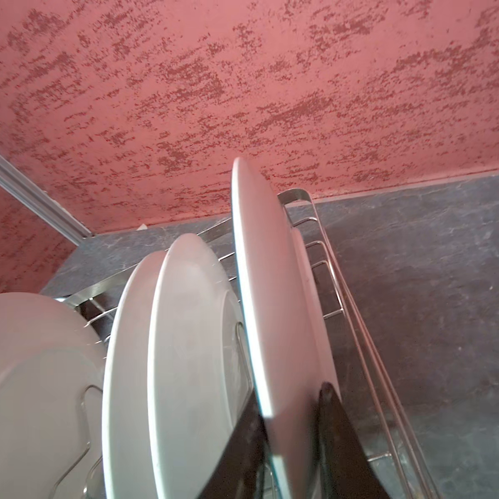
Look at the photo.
How far forward, along the gripper's axis, is the dish rack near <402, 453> from the tips of the jaws in mm?
56 mm
How far forward, along the gripper's axis, is the white plate near <125, 413> from the tips of the jaws in mm?
12 mm
what's the side-to-side gap from the fingers to the dish rack
(Unit: mm)
right 85 mm
